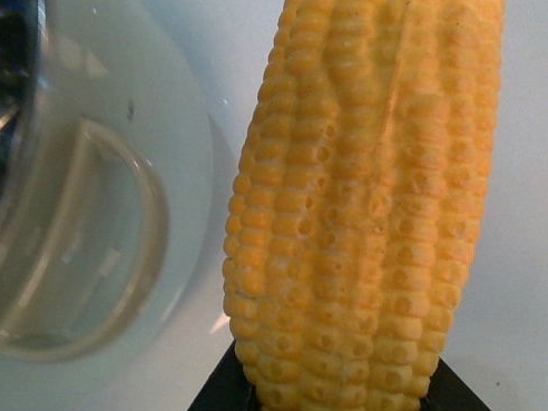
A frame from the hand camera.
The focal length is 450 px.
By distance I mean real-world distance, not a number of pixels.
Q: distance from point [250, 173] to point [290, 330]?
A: 1 inch
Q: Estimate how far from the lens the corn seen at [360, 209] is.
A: 3 inches
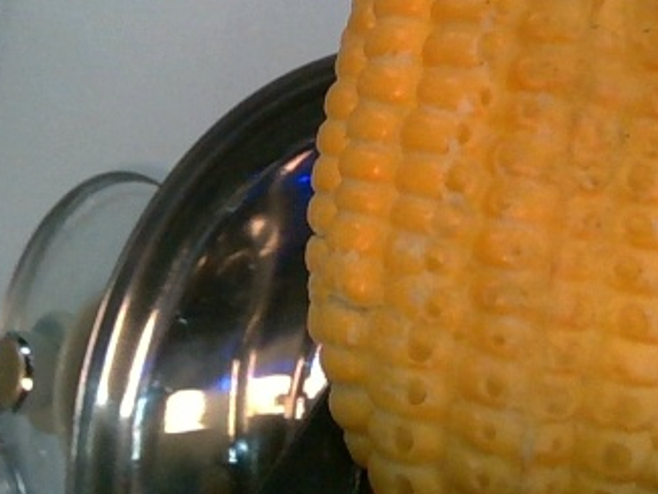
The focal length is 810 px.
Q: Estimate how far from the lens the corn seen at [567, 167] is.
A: 3 inches
